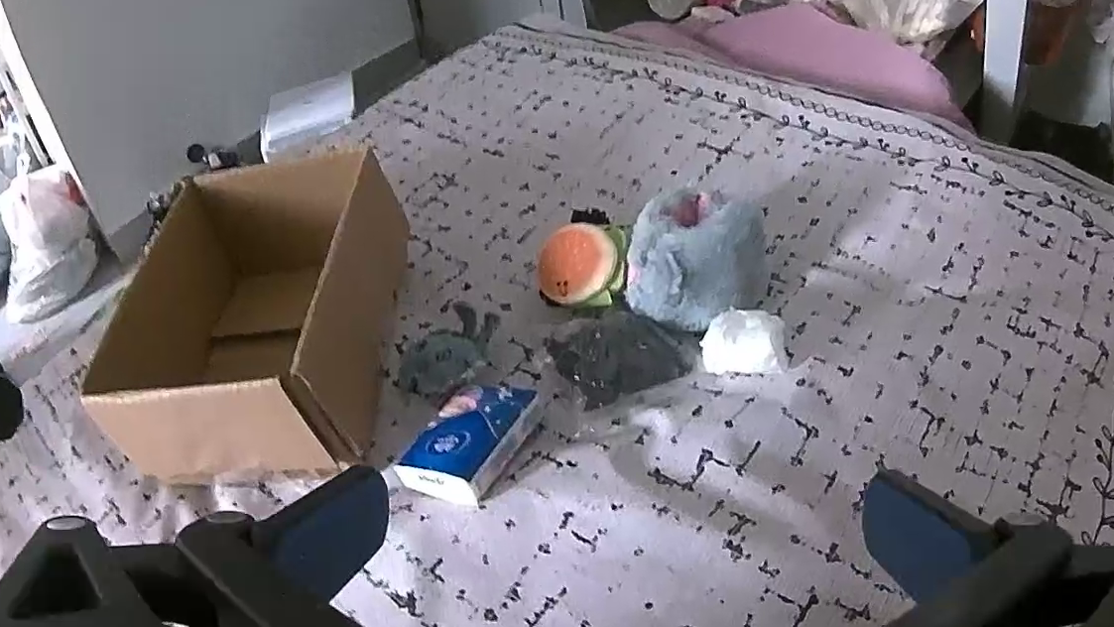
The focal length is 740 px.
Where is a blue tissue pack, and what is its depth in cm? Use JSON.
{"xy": [469, 440], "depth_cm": 37.0}
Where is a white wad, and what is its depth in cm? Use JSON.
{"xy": [742, 339], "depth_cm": 39.8}
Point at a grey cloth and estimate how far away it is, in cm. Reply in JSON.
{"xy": [444, 356], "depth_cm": 43.4}
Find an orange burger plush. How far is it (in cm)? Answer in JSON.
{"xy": [578, 265], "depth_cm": 44.0}
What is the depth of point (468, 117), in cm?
65.9
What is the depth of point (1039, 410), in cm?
38.2
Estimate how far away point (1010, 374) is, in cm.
39.4
